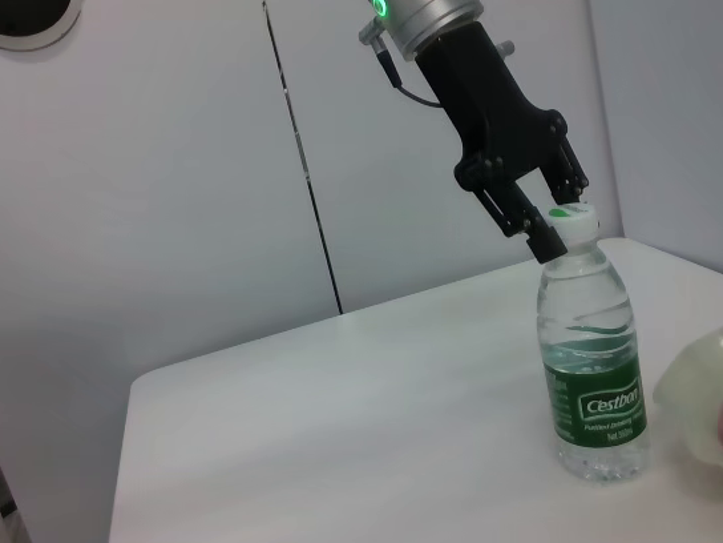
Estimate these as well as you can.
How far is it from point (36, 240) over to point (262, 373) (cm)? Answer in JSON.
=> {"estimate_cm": 28}
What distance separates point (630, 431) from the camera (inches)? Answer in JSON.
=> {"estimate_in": 20}
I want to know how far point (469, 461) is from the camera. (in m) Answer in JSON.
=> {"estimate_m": 0.57}
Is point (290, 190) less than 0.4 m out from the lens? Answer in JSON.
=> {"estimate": false}
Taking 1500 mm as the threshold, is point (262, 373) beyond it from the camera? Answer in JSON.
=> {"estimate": false}
